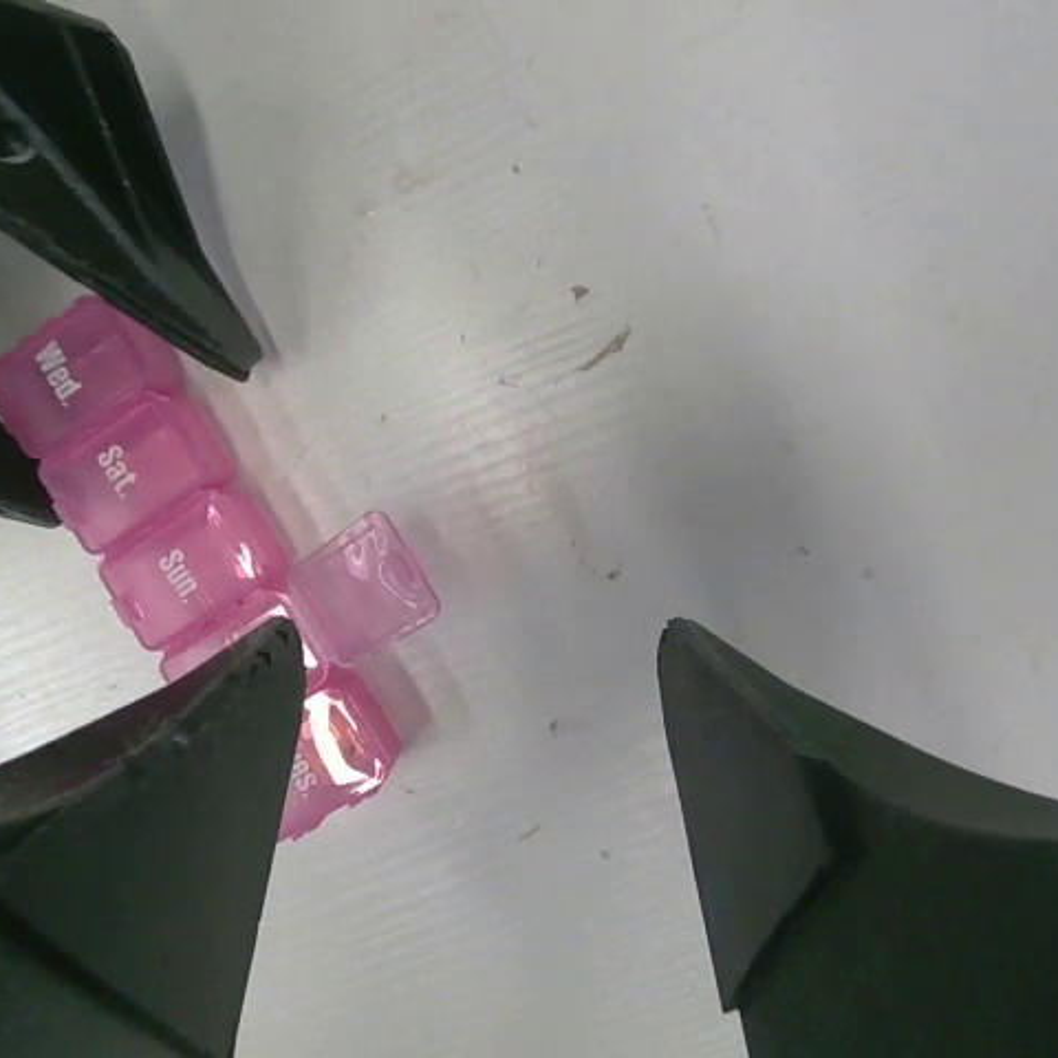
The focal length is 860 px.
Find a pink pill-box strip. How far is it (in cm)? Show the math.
Pixel: (137, 468)
Edges: (65, 315), (396, 758)
Span in the image = √((396 - 65)² + (758 - 315)²) = 553 px
Physical span ≈ 13.7 cm
Distance from the camera = focal length × physical span / span in the image = 860 × 13.7 / 553 = 21.3 cm
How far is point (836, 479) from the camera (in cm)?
21.2
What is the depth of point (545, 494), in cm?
22.1
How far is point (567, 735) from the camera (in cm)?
22.5
